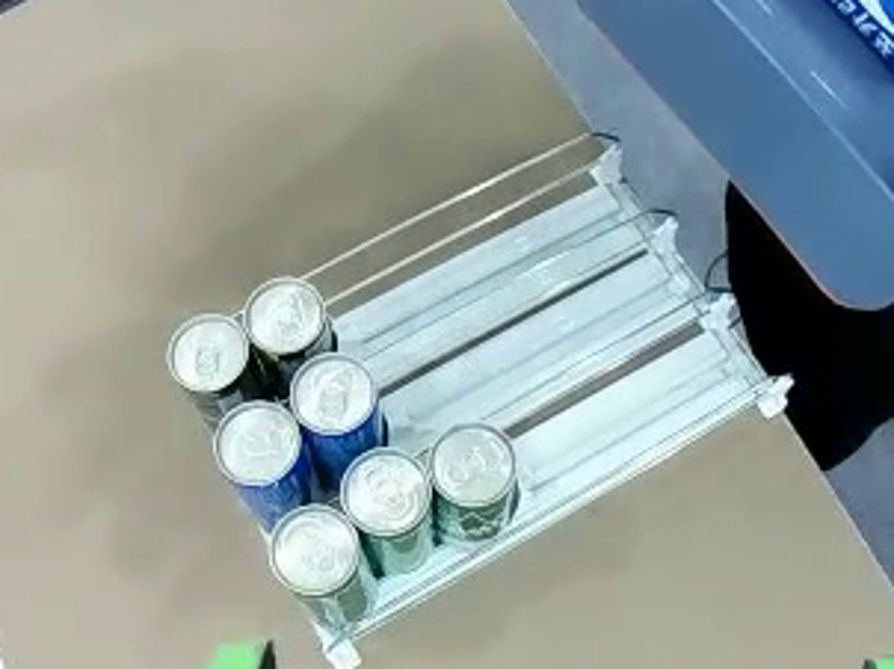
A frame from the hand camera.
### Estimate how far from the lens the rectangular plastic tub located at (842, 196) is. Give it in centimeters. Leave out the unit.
52.0

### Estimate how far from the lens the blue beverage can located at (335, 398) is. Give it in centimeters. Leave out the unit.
61.7

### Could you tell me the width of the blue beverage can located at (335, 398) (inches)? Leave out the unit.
1.8

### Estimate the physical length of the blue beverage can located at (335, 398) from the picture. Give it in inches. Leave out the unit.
2.5

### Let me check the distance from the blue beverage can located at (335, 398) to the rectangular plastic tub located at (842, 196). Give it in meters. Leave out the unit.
0.308

